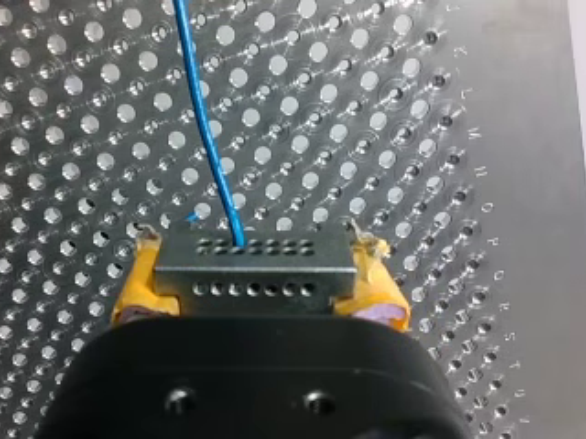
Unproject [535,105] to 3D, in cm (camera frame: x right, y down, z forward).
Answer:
(11.6, -5.5, 27.4)

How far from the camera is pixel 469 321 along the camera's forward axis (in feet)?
1.04

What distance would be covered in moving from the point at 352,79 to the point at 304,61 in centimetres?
2.5

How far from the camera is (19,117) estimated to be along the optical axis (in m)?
0.27

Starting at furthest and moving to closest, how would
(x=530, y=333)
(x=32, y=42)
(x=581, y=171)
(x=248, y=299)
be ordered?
(x=530, y=333), (x=581, y=171), (x=32, y=42), (x=248, y=299)

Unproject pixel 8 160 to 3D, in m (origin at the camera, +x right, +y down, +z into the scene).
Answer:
(-0.151, -0.032, 0.281)

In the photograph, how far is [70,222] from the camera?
11.58 inches

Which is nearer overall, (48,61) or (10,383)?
(48,61)

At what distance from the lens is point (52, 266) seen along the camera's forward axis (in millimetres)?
303

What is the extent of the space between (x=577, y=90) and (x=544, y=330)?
13.1 cm

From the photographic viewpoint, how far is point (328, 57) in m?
0.27

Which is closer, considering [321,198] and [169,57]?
[169,57]

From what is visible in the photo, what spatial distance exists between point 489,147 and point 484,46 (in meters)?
0.05

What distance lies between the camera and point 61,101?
0.890ft

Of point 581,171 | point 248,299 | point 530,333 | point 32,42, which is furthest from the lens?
point 530,333

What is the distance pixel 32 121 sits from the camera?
0.901 ft

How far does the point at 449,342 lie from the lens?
1.054ft

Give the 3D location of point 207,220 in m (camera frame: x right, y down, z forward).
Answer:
(-0.046, 0.000, 0.294)

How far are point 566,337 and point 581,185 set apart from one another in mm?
89

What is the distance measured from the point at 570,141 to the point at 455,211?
63 mm

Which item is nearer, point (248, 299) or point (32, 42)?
point (248, 299)

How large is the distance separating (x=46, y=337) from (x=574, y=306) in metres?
0.30

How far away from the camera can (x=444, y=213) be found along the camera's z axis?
0.29 m
